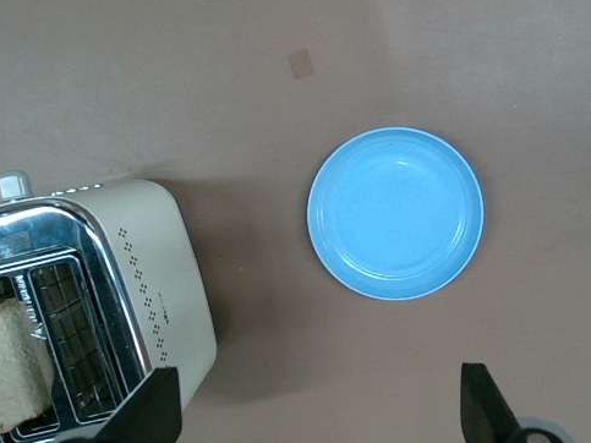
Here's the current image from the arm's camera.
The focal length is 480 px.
**Question:** Does the blue plate at 394,209 measure more than 4.1 inches in width?
**Answer:** Yes.

**Question:** Given the location of the blue plate at 394,209, what camera-frame translation (left/right, up/down, forward/back) would bring the toaster at 98,263 to it?
**Answer:** 10.0 inches to the right, 1.5 inches up, 6.5 inches forward.

